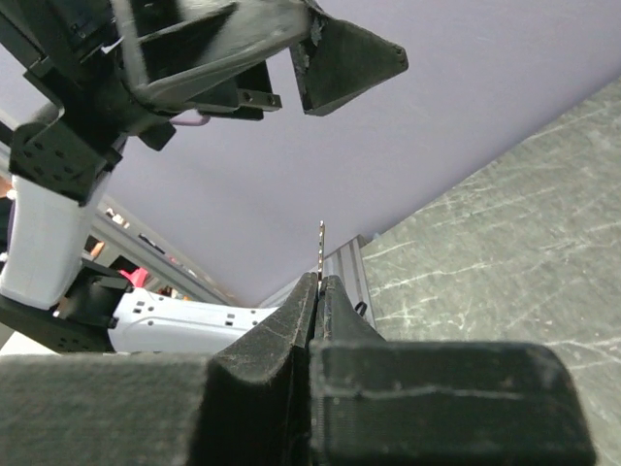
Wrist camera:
Let me know the depth of the point at (x=4, y=344). Give it in cm. A rough figure will do. Write numbers in words.
Answer: eighty centimetres
Let me know the depth of the point at (x=0, y=294). Give it in cm. A rough figure will do. Write numbers in words.
Answer: forty-four centimetres
Let me know the depth of the point at (x=148, y=331). Give it in cm. A rough figure will do. Write numbers in words.
Answer: forty-seven centimetres
Let me know the depth of the point at (x=512, y=136). Give it in cm. A rough figure will do. Write numbers in words.
Answer: sixty-seven centimetres
Let me know the depth of the point at (x=323, y=208). Give it in cm. A rough figure will do. Write numbers in words.
Answer: seventy-five centimetres
Let me know the depth of the point at (x=208, y=157). Give it in cm. A rough figure will do. Write numbers in words.
Answer: sixty-nine centimetres
